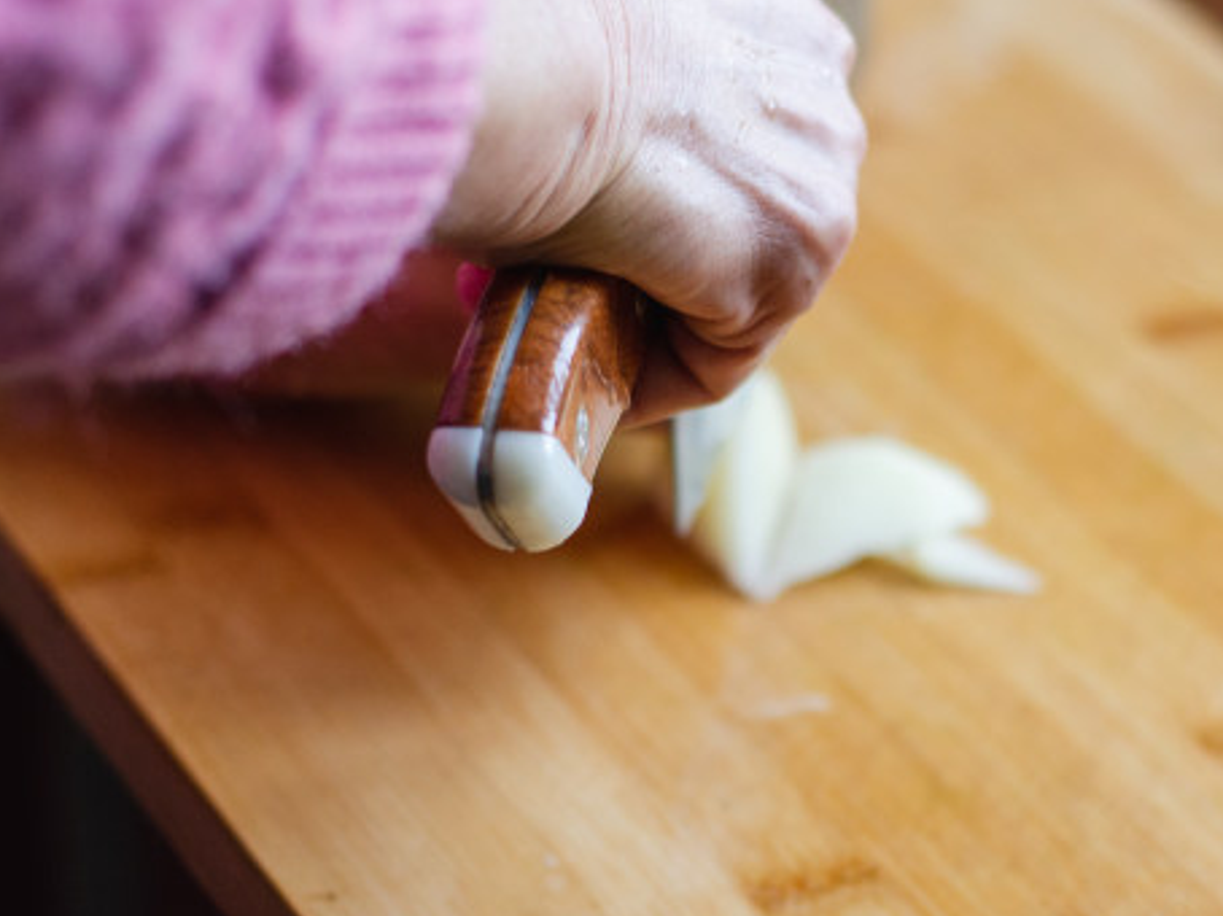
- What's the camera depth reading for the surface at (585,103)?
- 56.1 centimetres
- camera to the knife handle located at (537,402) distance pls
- 54.8 centimetres
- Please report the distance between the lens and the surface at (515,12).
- 54.8 centimetres
